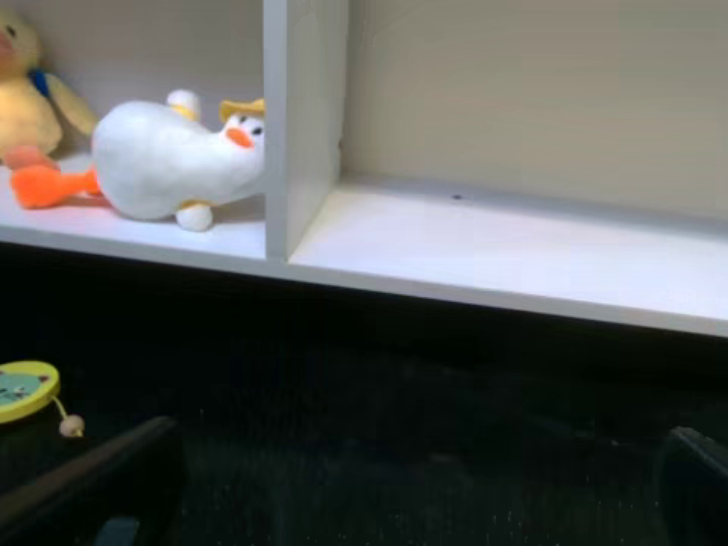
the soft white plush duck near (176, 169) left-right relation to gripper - Left
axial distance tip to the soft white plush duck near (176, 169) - 22.9 centimetres
